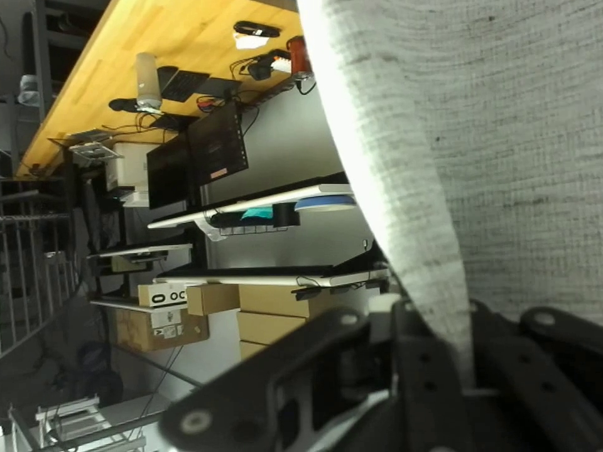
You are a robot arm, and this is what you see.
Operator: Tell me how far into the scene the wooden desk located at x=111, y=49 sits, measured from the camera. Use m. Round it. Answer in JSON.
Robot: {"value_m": 1.9}
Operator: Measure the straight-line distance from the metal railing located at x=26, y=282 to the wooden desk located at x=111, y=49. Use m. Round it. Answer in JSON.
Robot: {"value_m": 3.3}
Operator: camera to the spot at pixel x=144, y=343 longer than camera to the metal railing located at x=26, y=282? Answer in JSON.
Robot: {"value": false}
